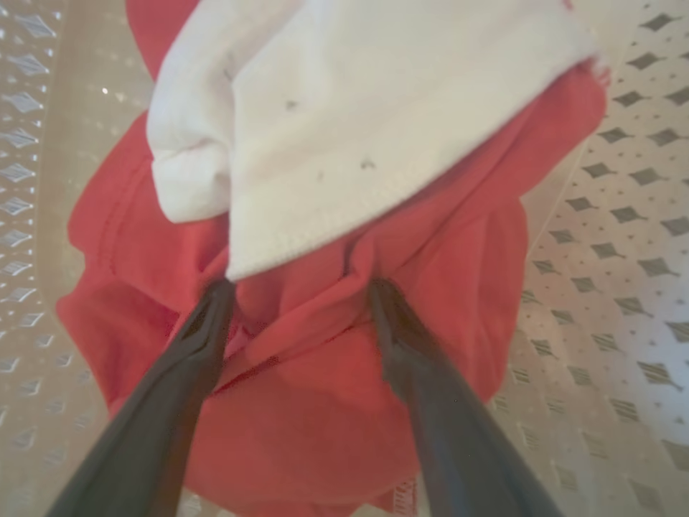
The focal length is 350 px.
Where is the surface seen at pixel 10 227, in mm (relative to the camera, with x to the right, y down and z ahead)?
(-115, -10, 108)

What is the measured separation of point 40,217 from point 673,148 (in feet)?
0.692

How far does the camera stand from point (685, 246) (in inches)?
4.02

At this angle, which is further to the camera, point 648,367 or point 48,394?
point 48,394

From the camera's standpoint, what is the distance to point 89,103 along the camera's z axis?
0.115 meters

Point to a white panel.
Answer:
[358,107]

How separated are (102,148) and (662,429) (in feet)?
0.646

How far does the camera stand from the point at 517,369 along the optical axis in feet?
0.455

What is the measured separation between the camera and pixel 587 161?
0.437 feet

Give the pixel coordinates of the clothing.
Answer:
[314, 373]

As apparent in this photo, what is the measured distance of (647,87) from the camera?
0.384 feet

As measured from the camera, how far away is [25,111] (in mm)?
99

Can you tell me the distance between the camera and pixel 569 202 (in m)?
0.136

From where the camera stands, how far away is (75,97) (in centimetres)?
11.0

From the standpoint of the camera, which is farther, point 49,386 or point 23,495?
point 49,386

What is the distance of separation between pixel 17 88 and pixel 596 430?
0.661ft

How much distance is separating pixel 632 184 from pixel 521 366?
0.237 ft

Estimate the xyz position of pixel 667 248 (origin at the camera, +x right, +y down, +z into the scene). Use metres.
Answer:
(0.093, -0.003, 0.106)
